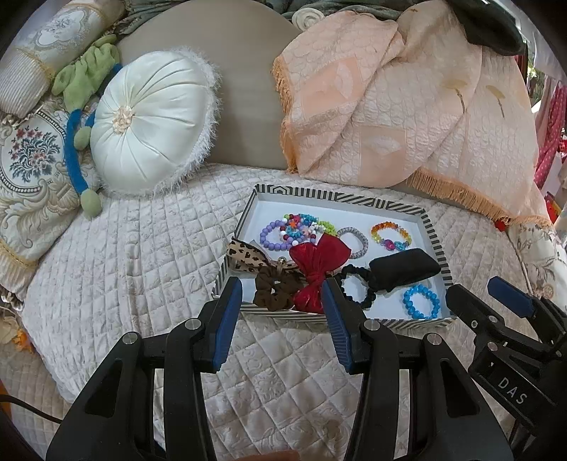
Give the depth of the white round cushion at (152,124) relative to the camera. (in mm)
353 millimeters from the camera.
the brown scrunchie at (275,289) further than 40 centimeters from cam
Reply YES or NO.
NO.
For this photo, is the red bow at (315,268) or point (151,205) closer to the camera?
The red bow at (315,268) sits closer.
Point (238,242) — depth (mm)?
Somewhere near 272 millimeters.
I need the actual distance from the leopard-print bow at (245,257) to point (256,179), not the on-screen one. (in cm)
I'd say 25.6 centimeters.
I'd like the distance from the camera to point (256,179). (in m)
Maybe 0.482 meters.
